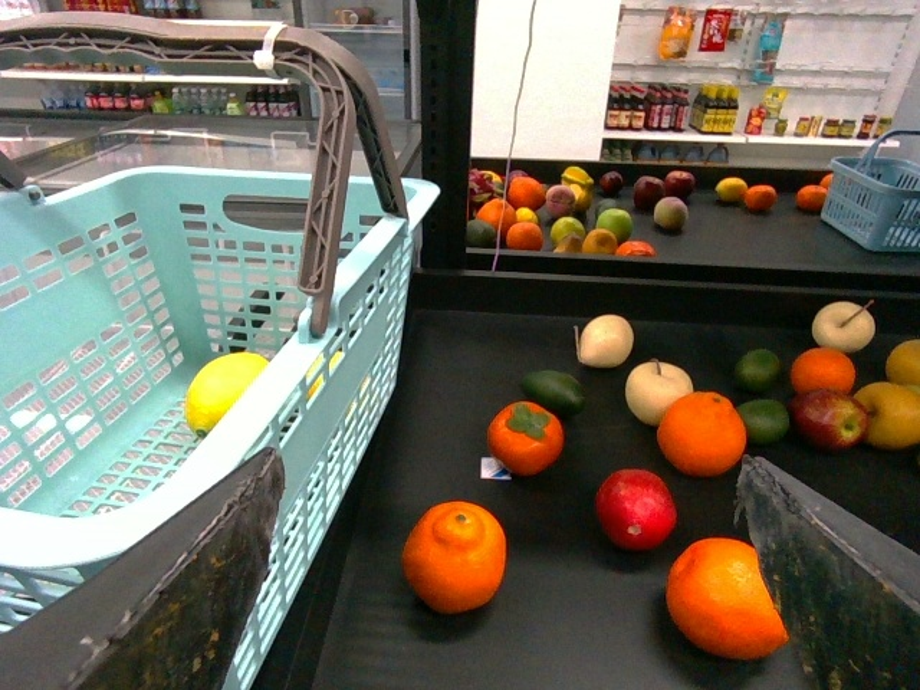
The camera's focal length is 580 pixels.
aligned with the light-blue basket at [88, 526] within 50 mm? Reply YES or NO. NO
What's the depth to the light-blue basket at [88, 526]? Its depth is about 159 mm.
